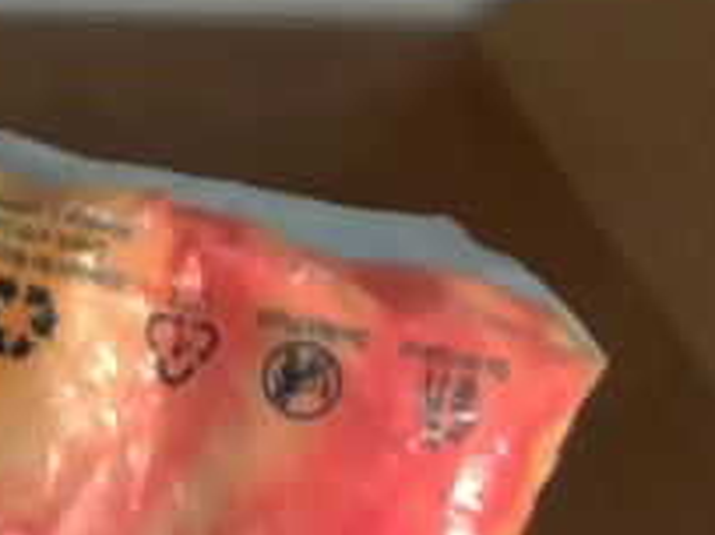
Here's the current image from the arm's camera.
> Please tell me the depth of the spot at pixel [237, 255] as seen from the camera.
Roughly 7.0 cm
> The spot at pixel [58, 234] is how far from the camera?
Roughly 6.8 cm
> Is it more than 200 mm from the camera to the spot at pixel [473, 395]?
No
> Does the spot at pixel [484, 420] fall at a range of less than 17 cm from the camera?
Yes
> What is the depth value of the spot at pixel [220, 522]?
Roughly 6.9 cm
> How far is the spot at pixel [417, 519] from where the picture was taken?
Roughly 7.0 cm
